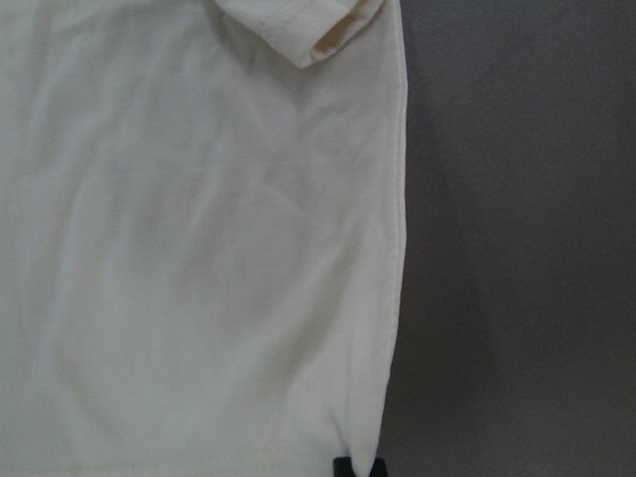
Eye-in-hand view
Is the point at (394, 395) less than 0.09 m out from the lens? Return JSON.
Answer: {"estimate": false}
What's the length of the vector from the point at (400, 198) to the point at (329, 285) (metres)? Round it. Return JSON.
Answer: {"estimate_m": 0.04}
What's the range from the camera to the point at (400, 198) (metres)? Round it. Return JSON.
Answer: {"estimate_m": 0.18}
What's the range from the camera to the point at (479, 380) (metres)? Round it. Return JSON.
Answer: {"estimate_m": 0.18}
distance camera the point at (264, 282)
Answer in metres. Round it. Return JSON.
Answer: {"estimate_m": 0.19}
What's the depth to the point at (596, 101) (metres)? Round it. Return JSON.
Answer: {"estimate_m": 0.17}
please estimate depth for the point at (452, 167)
Answer in metres. Round it. Return JSON.
Answer: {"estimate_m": 0.18}
